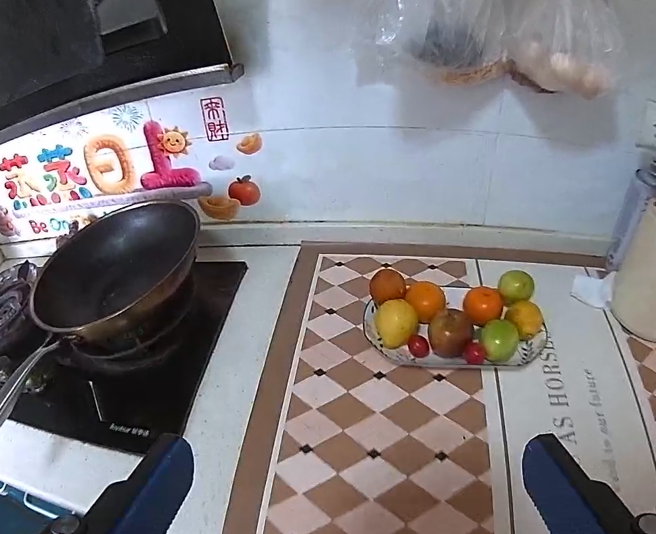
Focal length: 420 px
With the spot at 398,323 as zero, what's the depth of the wok near 116,274? 12.6 cm.
The spot at 303,468 vs the spot at 84,350, which is nearer the lens? The spot at 303,468.
Can you tell if the spot at 84,347 is closer to the camera than the spot at 525,243? True or false? True.
Which of the two, the spot at 494,383 or the spot at 5,206, is further from the camera? The spot at 5,206.
I'd like to know the distance between the wok near 116,274 and the spot at 84,350. 16.9 cm.
I'd like to know the distance between the spot at 5,206 and the spot at 398,323. 100.7 cm.
